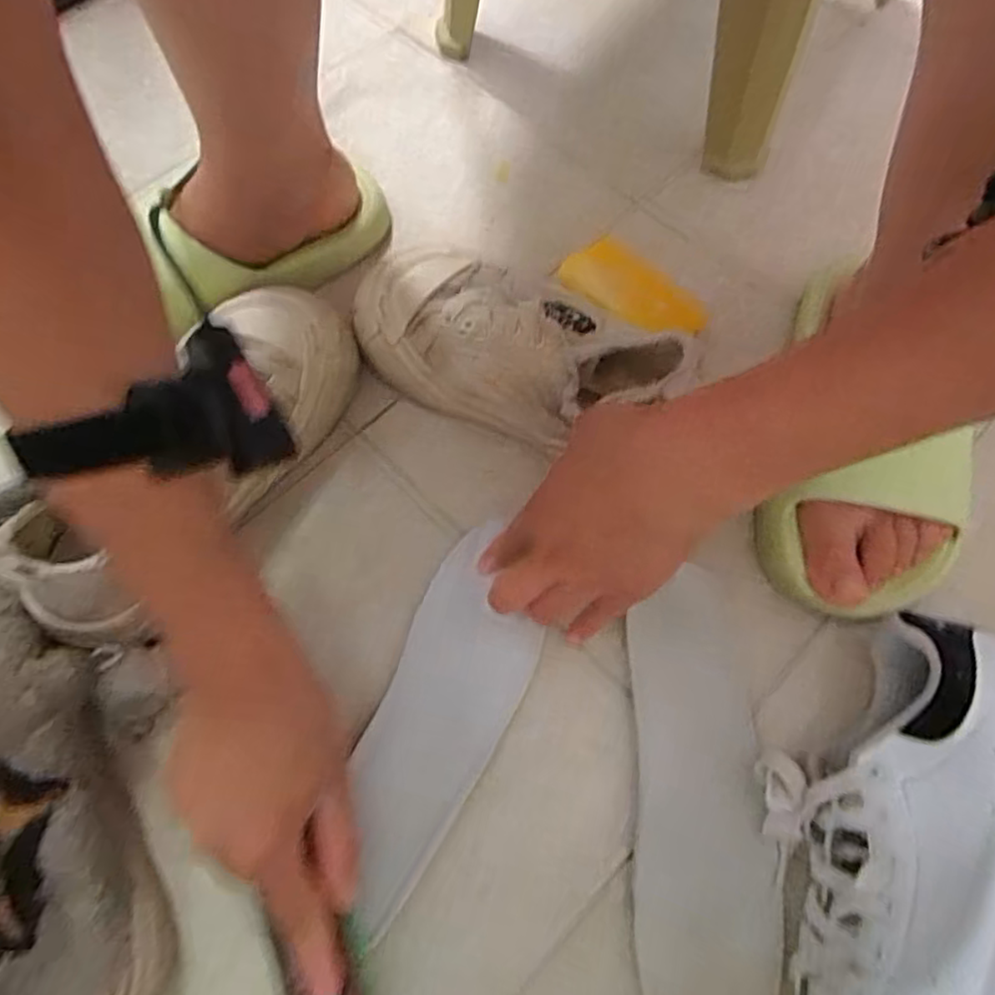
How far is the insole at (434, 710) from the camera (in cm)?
38.0
